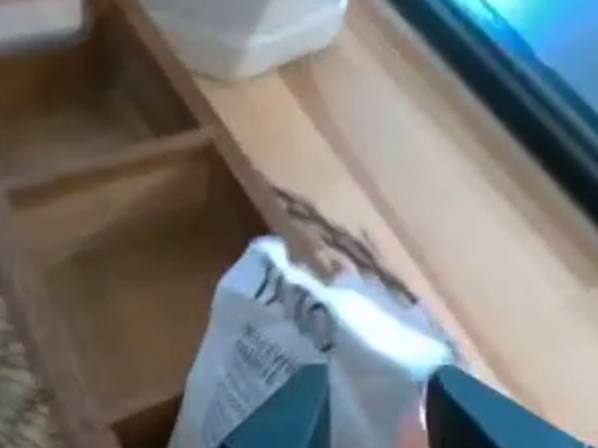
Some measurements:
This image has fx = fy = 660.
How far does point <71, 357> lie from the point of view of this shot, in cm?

15.5 cm

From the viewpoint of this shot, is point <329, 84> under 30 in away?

yes

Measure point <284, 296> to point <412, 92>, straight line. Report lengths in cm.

23.3 cm

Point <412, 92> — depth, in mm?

337 mm

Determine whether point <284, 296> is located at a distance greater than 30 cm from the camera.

no

